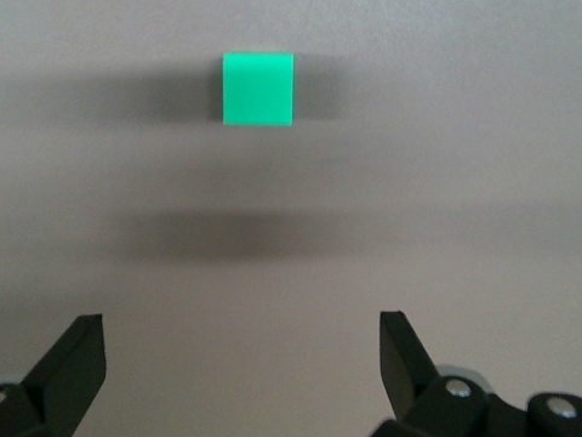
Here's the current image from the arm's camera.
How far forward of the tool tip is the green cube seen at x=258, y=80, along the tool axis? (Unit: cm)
8.8

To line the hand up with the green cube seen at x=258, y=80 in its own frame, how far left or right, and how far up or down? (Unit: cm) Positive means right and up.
(0.4, 8.6)

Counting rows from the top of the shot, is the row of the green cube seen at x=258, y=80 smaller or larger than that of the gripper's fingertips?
smaller

